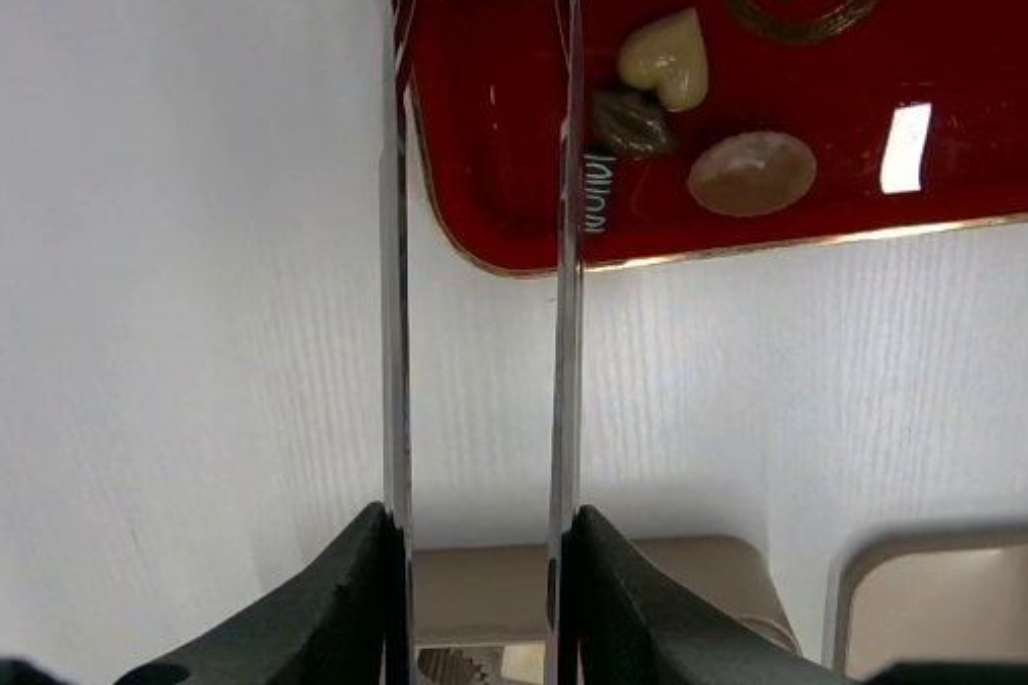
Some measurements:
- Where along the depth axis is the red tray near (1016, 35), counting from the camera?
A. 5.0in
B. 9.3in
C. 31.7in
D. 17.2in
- B.
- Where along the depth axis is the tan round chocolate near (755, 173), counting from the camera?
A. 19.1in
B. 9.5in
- B.
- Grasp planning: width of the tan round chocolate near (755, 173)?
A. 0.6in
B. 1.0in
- B.
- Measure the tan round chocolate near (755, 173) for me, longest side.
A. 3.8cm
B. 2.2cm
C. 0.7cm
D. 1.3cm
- A.
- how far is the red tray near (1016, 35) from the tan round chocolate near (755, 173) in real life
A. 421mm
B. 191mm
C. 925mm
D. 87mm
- D.
